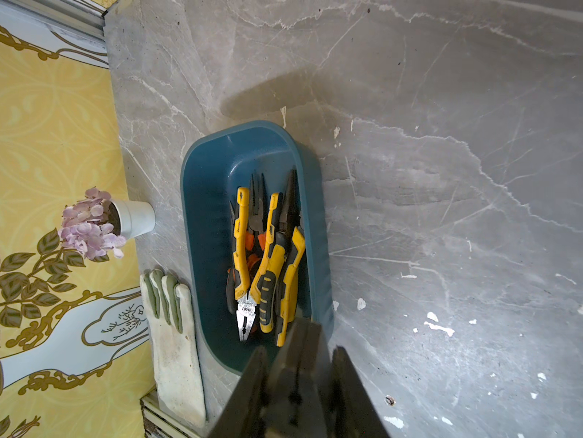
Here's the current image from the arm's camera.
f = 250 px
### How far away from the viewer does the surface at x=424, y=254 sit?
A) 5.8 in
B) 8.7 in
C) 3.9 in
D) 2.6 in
B

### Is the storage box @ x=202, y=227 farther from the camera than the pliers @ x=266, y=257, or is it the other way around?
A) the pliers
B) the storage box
B

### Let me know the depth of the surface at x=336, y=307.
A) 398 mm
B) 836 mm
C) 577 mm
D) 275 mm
D

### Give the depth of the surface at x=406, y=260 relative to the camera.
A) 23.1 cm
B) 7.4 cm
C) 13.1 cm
A

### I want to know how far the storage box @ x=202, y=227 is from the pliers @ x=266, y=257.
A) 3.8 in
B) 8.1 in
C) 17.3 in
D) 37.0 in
A

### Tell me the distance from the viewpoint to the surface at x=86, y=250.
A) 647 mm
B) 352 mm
B

